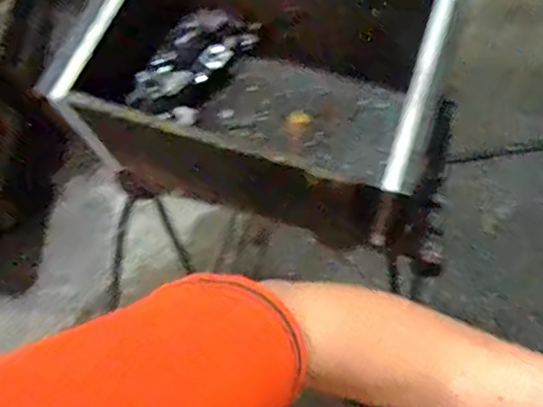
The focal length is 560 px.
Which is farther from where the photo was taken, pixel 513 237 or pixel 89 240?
pixel 513 237

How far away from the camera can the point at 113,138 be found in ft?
2.002

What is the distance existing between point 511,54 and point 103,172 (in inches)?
49.22

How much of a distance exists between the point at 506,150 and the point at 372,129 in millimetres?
901

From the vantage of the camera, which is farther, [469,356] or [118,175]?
[118,175]

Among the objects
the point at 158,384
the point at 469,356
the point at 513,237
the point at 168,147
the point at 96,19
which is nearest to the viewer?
the point at 158,384

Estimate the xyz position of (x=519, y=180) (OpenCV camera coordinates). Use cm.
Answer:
(64.1, -5.8, 138.2)

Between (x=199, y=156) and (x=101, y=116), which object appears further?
(x=199, y=156)

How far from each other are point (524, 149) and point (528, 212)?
168 mm

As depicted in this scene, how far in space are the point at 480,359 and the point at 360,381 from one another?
2.84 inches

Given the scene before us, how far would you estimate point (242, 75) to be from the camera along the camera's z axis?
67.5 centimetres

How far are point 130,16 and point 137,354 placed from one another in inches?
16.48

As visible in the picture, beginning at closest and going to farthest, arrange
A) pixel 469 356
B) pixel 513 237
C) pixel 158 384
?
pixel 158 384, pixel 469 356, pixel 513 237

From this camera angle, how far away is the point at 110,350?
26.5 centimetres

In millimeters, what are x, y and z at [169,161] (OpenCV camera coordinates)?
(-115, -49, 660)

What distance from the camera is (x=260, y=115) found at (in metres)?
0.659

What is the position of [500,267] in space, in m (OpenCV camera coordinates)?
(0.573, 0.161, 1.348)

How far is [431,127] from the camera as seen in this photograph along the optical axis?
46.8 cm

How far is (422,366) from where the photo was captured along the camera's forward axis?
322mm

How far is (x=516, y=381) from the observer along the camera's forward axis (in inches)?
12.49

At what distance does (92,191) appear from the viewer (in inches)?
25.63

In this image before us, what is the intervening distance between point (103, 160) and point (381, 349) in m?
0.415

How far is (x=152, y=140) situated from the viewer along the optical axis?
0.635 m
